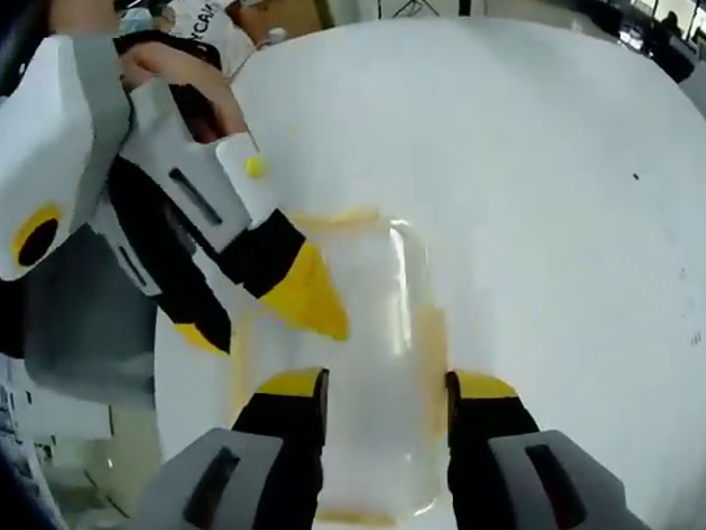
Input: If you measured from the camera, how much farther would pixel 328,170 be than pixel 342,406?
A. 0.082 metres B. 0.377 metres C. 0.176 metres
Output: A.
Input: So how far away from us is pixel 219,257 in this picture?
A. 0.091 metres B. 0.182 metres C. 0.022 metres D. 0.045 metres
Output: A.
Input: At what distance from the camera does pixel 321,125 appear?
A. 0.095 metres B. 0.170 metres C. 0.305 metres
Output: C.
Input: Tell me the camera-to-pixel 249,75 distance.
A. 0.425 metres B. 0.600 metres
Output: A.
